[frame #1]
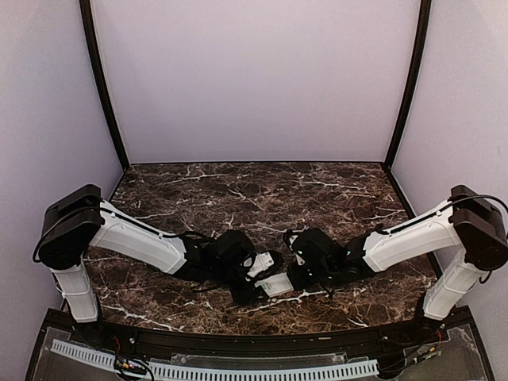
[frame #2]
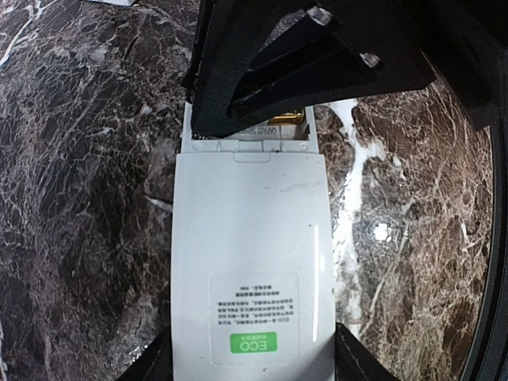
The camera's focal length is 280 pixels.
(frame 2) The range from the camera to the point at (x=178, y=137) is 12 cm.
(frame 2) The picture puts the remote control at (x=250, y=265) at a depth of 9 cm.
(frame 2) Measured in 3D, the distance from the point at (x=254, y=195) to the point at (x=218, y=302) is 4 cm.
